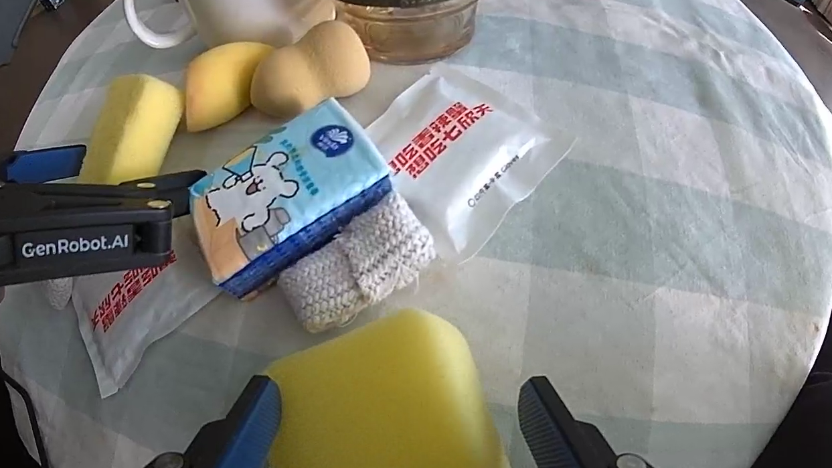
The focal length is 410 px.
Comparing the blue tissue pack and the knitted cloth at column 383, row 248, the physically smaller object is the knitted cloth.
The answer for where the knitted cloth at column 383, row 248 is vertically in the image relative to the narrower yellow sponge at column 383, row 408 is up.
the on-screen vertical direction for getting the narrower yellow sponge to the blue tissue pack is up
